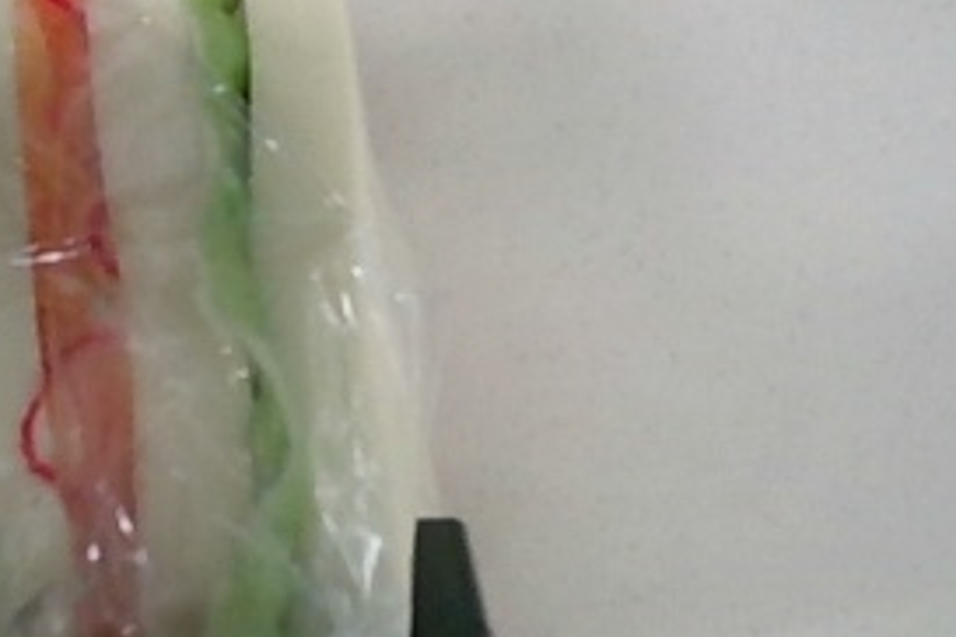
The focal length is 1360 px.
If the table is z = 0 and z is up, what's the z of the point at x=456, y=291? It's 0.0 cm up.
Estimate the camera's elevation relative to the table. The camera is at 21.3 cm.
